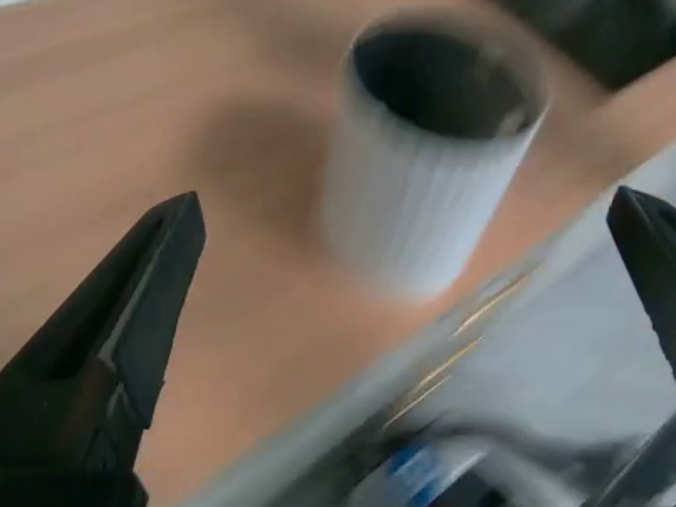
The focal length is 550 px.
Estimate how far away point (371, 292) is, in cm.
50.7
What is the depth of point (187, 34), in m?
0.67
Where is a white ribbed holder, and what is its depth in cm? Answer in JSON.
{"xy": [416, 182], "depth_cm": 37.4}
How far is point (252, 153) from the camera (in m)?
0.58
